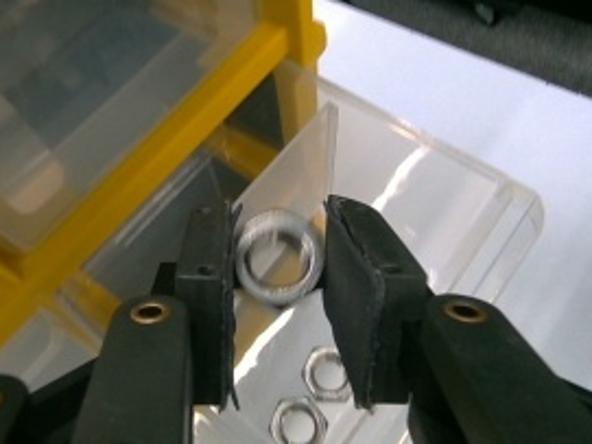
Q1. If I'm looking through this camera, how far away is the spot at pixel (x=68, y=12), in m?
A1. 0.101 m.

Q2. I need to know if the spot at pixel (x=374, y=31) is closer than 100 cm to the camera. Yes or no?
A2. Yes.

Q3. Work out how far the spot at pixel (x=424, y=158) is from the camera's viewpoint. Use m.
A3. 0.170 m.

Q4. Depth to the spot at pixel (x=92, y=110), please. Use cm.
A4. 12.2 cm.

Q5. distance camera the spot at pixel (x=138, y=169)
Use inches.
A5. 5.5 in.

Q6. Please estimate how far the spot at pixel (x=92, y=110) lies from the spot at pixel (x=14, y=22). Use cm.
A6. 3.4 cm.

